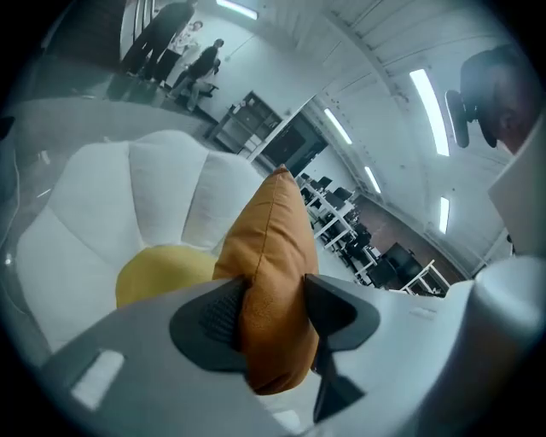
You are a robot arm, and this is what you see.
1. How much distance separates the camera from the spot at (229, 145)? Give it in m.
2.448 m
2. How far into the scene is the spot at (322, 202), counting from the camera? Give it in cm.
309.7 cm
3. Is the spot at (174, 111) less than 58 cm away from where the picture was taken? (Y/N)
N
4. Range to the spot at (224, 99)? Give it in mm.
1970 mm
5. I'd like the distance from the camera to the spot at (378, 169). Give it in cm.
346.1 cm
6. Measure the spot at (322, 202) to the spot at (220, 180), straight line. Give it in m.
3.025 m
